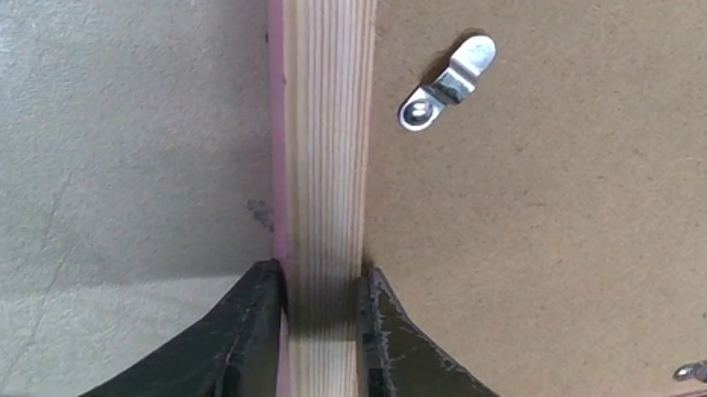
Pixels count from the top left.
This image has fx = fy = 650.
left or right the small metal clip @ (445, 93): right
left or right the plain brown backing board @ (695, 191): right
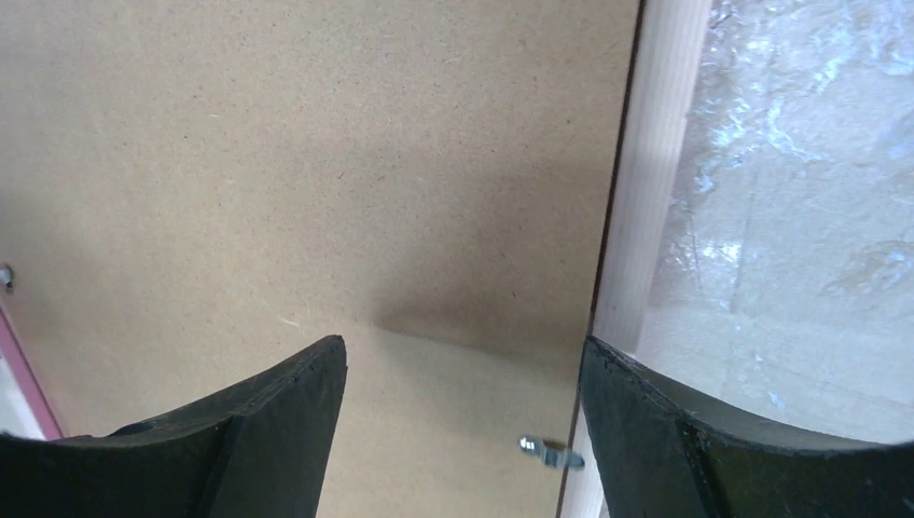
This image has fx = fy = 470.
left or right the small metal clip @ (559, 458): right
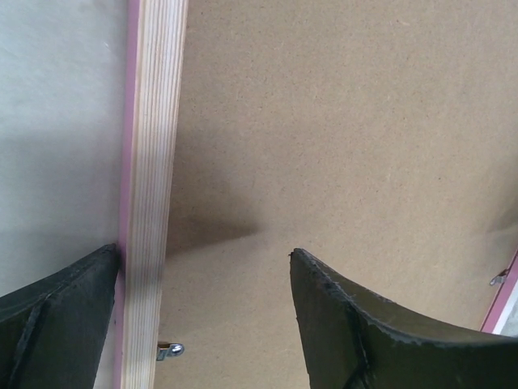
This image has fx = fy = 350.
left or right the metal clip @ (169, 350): left
